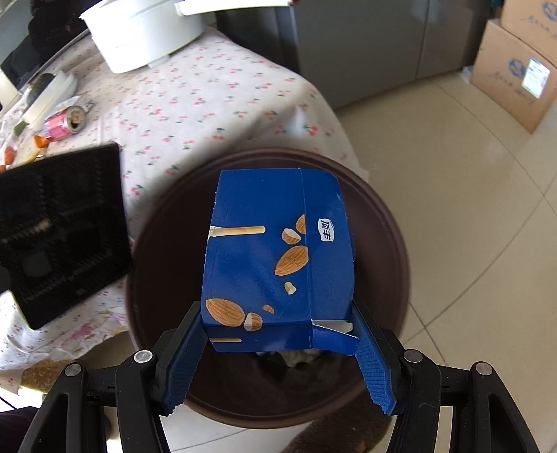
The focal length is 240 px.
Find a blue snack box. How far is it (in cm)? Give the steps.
Pixel: (279, 271)
Edge pixels: (205, 258), (353, 262)
Size in the image = sqrt((353 - 205)**2 + (262 - 258)**2) = 148 px
Physical size ~ 6.5 cm
Distance from the camera = focal length * physical size / size in the image = 240 * 6.5 / 148 = 10.5 cm
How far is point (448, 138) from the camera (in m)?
0.525
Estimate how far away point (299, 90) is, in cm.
21.9
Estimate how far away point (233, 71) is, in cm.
26.0
